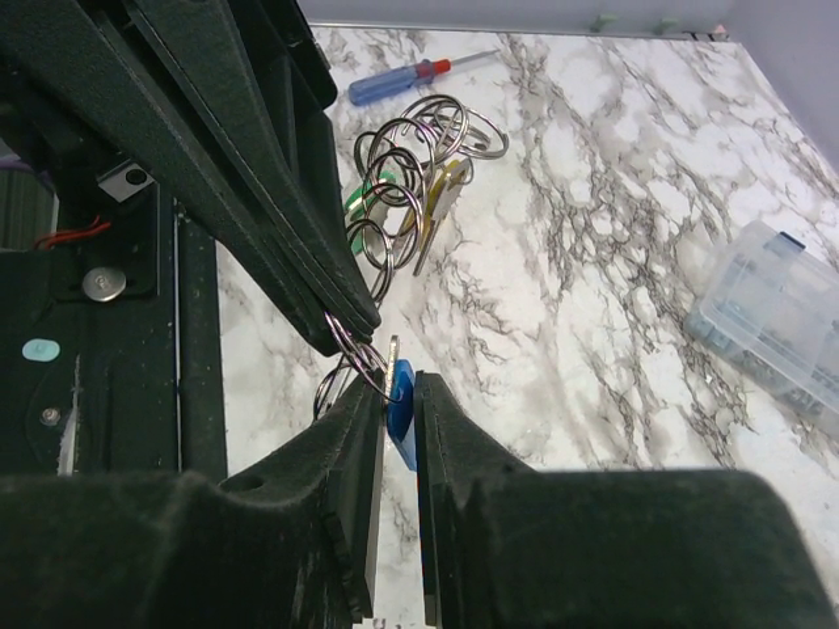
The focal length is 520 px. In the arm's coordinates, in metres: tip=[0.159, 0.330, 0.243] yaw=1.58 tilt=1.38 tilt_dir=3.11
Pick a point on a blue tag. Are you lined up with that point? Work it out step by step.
Blue tag: at (400, 412)
Spot straight below the gripper: (403, 385)
Offset right in the image ≈ -0.001 m
Offset up in the image ≈ -0.010 m
Image right, in the arm's axes = (cos(yaw), sin(yaw)) = (cos(1.58), sin(1.58)) = (-0.009, 1.000)
Image up, in the arm's axes = (-sin(yaw), cos(yaw)) = (-1.000, -0.009)
Move = offset right × image right + offset up × image up = -0.001 × (-0.009, 1.000) + (-0.010) × (-1.000, -0.009) = (0.010, -0.001) m
Goal = tip + move = (0.159, 0.330) + (0.010, -0.001) = (0.169, 0.329) m
Length of the move = √(0.010² + (-0.001)²) = 0.010 m
Lined up (within 0.02 m)? 0.010 < 0.02, so yes
